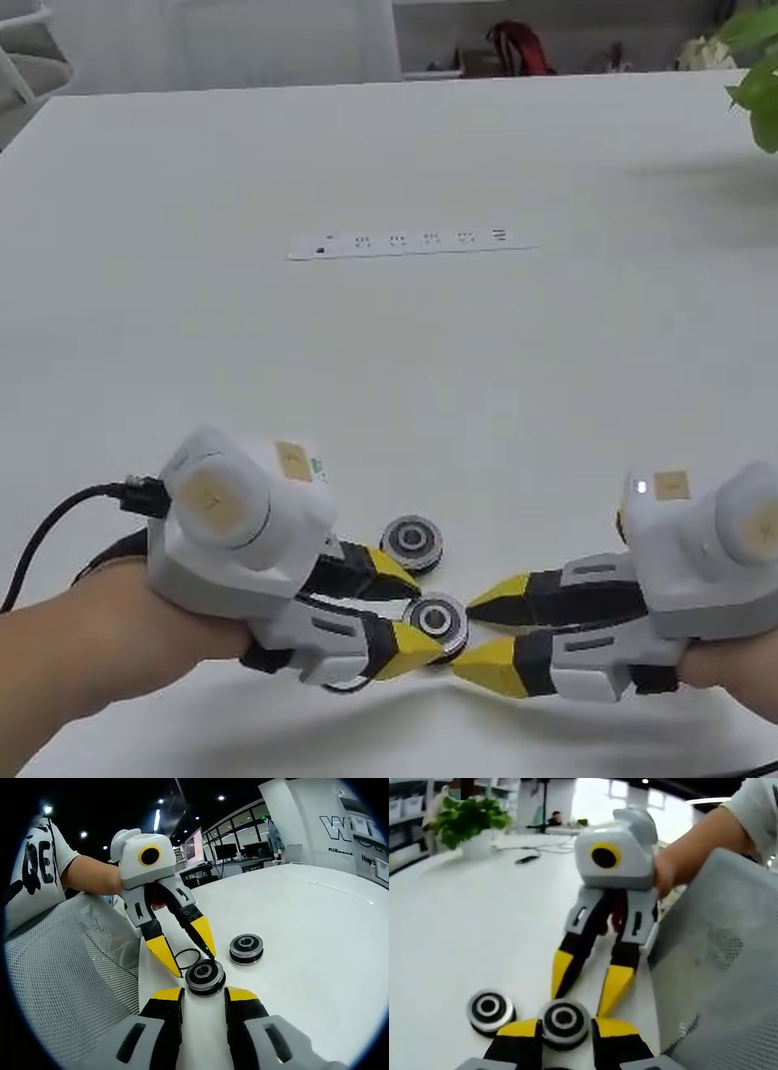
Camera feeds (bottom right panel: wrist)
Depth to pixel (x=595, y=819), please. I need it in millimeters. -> Approx. 3872 millimeters.
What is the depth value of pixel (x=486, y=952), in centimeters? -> Approx. 19 centimeters.
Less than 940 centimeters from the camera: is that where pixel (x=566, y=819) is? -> Yes.
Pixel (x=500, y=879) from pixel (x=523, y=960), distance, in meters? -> Approx. 0.31 meters.
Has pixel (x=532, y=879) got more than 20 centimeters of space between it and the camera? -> Yes.
